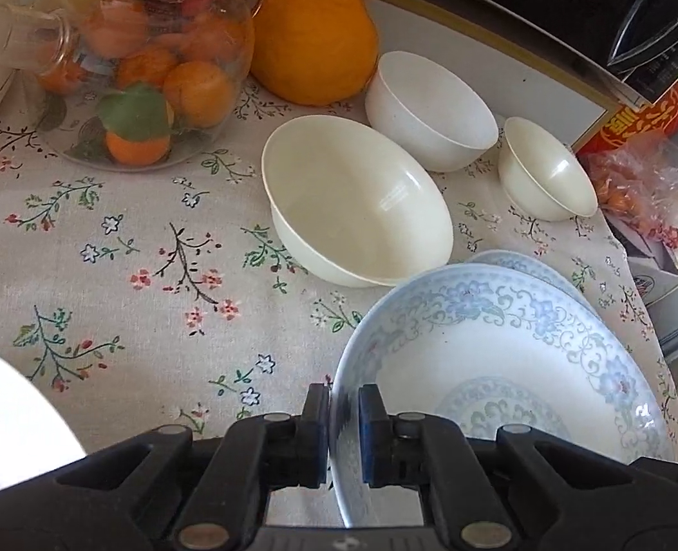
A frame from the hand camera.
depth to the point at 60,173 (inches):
8.7
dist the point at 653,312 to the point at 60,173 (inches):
38.7
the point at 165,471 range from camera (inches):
3.0
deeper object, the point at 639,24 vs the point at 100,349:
point at 639,24
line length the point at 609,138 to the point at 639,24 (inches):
14.7
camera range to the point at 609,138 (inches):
27.9
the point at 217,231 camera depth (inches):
9.7
